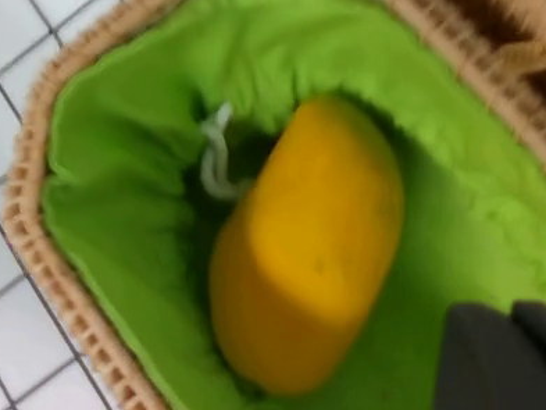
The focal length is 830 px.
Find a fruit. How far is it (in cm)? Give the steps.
Position in the image: (302, 256)
Edge pixels: (235, 370), (380, 133)
Apparent span = sqrt((380 - 235)^2 + (370 - 133)^2) = 278 px
Physical span ≈ 10.7 cm
Depth = focal length * physical span / apparent span = 830 * 10.7 / 278 = 31.9 cm
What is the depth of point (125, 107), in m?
0.328
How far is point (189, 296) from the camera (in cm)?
34.3
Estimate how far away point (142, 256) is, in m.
0.328
